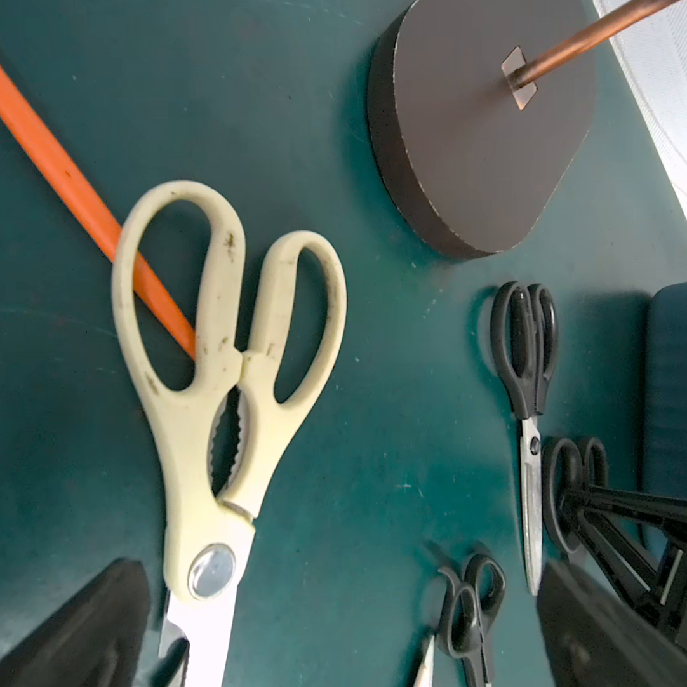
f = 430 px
What lateral offset do the fingertips have to make up to be aligned with the orange rod near x=65, y=168?
A) 0.08 metres to the left
B) 0.08 metres to the right
A)
What's the approach distance from the fingertips to the cream-handled scissors?
A) 0.05 metres
B) 0.03 metres
C) 0.02 metres
B)
Could you tell me how far to the left or right the cream-handled scissors is from the fingers?
A) 0.04 metres to the left
B) 0.04 metres to the right
A)
How far must you still advance to be level with the orange rod near x=65, y=168?
A) 0.06 metres
B) 0.03 metres
C) 0.21 metres
D) 0.12 metres
A)
